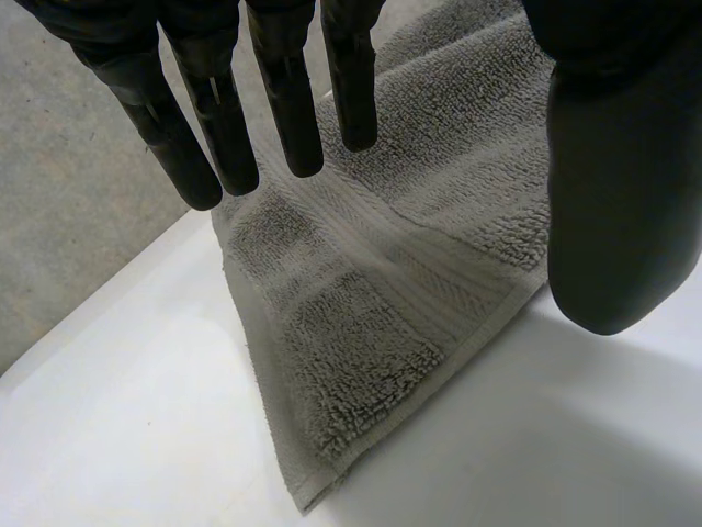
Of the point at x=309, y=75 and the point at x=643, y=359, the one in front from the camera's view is the point at x=643, y=359.
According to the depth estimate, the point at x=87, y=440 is 253 mm from the camera.
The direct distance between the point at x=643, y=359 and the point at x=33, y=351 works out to 644 mm.
